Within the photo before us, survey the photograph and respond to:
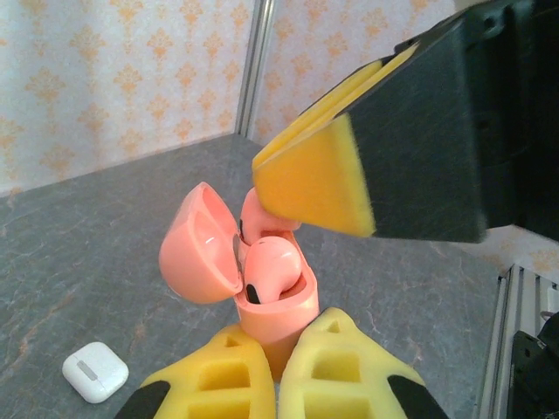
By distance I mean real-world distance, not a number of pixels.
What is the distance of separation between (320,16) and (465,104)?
0.78 meters

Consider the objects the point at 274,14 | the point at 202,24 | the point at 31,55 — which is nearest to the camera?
the point at 31,55

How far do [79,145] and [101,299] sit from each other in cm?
33.0

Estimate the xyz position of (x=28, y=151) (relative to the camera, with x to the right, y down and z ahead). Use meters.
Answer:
(-0.400, -0.095, 0.551)

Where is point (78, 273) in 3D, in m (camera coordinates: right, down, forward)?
(-0.259, 0.083, 0.447)

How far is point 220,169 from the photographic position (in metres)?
0.76

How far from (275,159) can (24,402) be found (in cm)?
37.0

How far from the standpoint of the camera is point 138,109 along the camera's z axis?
682mm

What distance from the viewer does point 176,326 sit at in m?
0.42

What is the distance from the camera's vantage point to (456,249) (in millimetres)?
699

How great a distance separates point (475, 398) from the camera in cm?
42.2

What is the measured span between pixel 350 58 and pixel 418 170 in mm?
741

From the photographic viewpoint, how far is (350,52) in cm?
74.1

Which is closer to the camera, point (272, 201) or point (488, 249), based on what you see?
point (272, 201)

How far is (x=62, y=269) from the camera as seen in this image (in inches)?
17.61

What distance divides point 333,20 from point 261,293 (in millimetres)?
795

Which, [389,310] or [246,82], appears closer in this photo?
[389,310]

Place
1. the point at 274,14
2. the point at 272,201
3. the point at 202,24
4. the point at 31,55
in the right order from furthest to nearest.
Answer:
the point at 274,14 → the point at 202,24 → the point at 31,55 → the point at 272,201

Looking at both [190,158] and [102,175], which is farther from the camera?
[190,158]

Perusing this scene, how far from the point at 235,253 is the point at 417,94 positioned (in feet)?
0.21

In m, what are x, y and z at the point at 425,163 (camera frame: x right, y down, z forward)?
(0.040, -0.012, 0.091)

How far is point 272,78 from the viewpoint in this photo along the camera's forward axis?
874 mm

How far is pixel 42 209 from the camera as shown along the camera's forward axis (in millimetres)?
531
